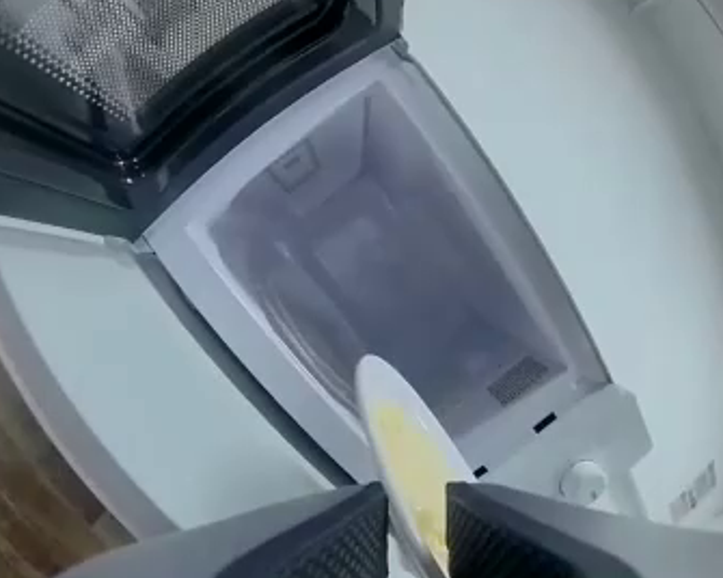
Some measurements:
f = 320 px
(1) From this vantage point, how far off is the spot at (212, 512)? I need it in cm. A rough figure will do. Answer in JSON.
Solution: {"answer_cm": 14}
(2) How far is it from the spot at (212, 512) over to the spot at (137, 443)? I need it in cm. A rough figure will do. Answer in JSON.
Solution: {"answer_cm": 5}
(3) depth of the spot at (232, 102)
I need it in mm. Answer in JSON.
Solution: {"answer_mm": 179}
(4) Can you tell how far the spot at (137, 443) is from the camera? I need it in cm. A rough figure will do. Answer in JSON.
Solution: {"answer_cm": 13}
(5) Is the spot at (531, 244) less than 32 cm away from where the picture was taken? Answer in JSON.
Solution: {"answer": true}
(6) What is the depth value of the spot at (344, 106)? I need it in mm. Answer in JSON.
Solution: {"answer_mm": 235}
